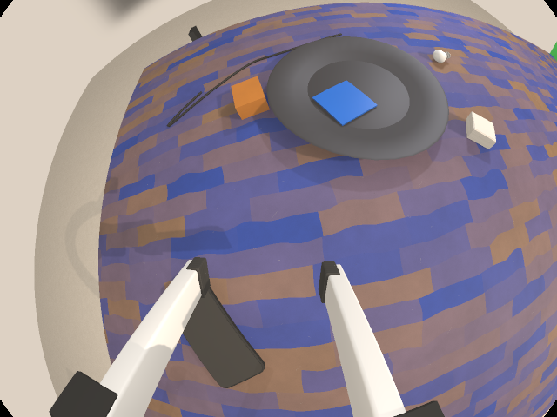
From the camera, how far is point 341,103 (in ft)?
0.798

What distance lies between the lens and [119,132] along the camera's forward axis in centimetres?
36.7

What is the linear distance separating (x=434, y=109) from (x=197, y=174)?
1.099ft

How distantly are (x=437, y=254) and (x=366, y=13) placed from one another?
545mm

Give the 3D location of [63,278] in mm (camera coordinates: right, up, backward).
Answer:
(-2322, -755, -1313)

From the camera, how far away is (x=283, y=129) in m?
0.259

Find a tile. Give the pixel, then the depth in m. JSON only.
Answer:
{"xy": [345, 102], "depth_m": 0.243}

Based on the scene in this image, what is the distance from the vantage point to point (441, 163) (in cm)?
20.0

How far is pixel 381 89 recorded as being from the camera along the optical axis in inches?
9.52

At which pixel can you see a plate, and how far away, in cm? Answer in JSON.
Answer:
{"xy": [376, 76], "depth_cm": 25.1}

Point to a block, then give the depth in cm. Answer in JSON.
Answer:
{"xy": [249, 98], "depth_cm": 25.5}

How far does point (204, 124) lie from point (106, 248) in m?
0.276

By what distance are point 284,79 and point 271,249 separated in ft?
0.780

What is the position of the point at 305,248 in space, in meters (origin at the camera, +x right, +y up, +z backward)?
(0.028, -0.041, -0.212)

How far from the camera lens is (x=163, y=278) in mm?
239

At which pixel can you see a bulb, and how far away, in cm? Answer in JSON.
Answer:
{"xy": [440, 56], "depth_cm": 22.2}

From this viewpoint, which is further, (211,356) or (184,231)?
(184,231)

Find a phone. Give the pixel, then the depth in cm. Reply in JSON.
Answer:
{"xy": [221, 343], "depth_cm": 19.3}

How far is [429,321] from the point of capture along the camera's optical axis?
159 millimetres

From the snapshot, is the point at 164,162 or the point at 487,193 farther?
the point at 164,162

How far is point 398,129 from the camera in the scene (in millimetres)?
218
